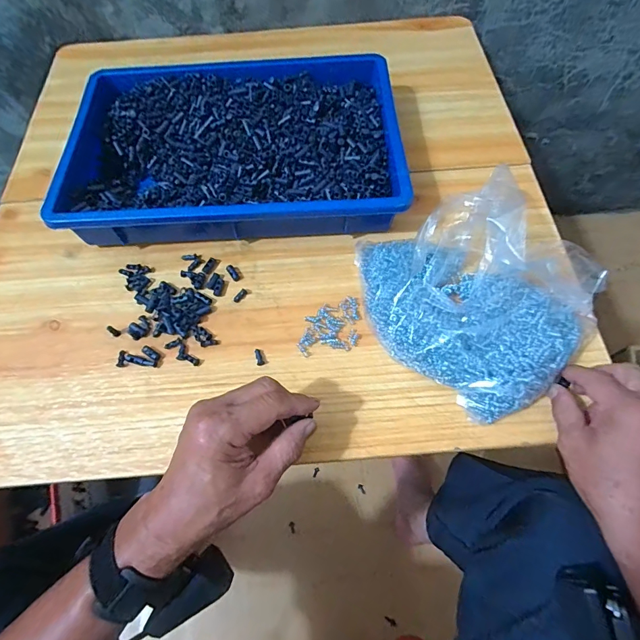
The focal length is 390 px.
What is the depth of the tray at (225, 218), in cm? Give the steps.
Opposite edges: (46, 192), (409, 171)
True span: about 42.9 cm
Span in the image = sqrt((409 - 46)^2 + (192 - 171)^2) = 364 px
Depth = focal length * true span / span in the image = 390 * 42.9 / 364 = 46.0 cm
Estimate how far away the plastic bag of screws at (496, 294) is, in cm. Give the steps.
Opposite edges: (361, 243), (517, 412)
True span: about 21.5 cm
Span in the image = sqrt((517 - 361)^2 + (412 - 243)^2) = 230 px
Depth = focal length * true span / span in the image = 390 * 21.5 / 230 = 36.5 cm
